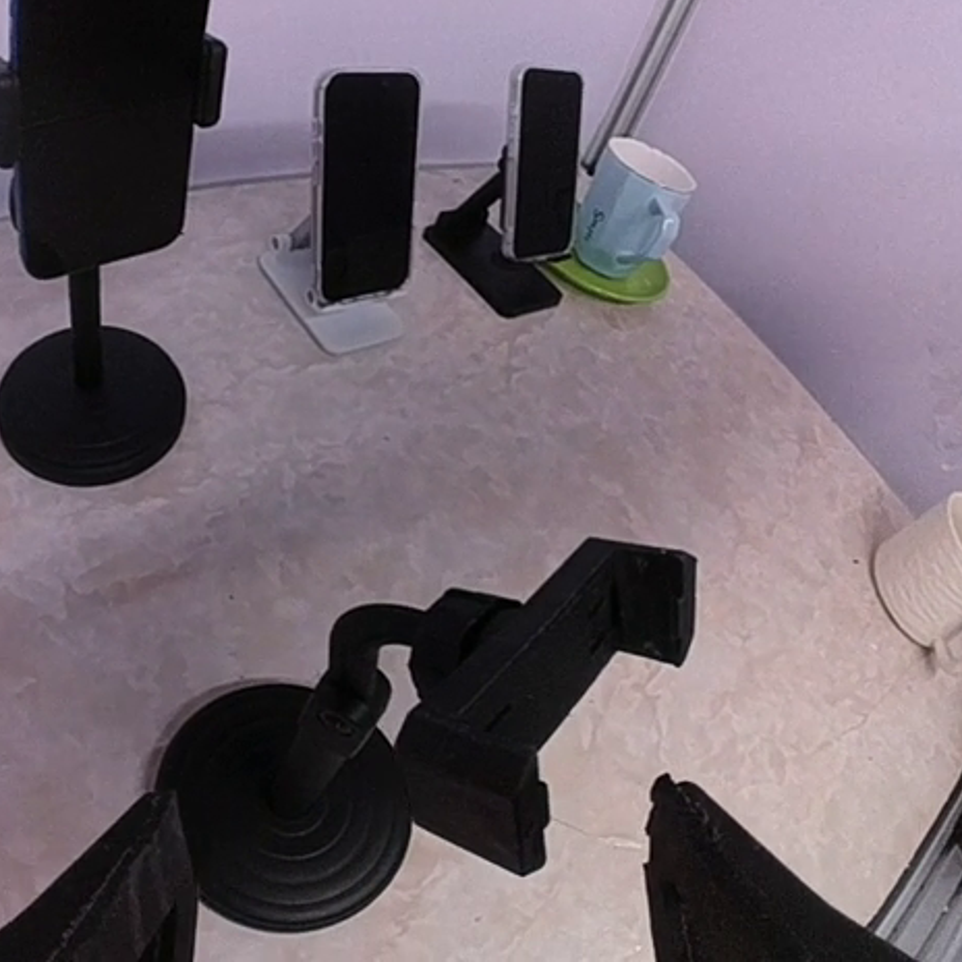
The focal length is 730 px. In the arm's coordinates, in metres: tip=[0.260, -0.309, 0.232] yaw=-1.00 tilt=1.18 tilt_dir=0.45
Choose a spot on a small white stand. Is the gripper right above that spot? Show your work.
Small white stand: pixel (347, 328)
Spot straight below the gripper: (265, 926)
Error right in the picture ≈ 0.019 m
Error up in the picture ≈ 0.366 m
Picture right, in the arm's axes = (cos(yaw), sin(yaw)) = (cos(-1.00), sin(-1.00)) = (0.540, -0.841)
Picture up, in the arm's axes = (-sin(yaw), cos(yaw)) = (0.841, 0.540)
Move = error right · picture right + error up · picture up = 0.019 · (0.540, -0.841) + 0.366 · (0.841, 0.540) = (0.318, 0.182) m
Goal = tip + move = (0.260, -0.309) + (0.318, 0.182) = (0.578, -0.127) m
Length of the move = √(0.318² + 0.182²) = 0.366 m
Lined up (within 0.02 m)? 0.366 ≥ 0.02, so no
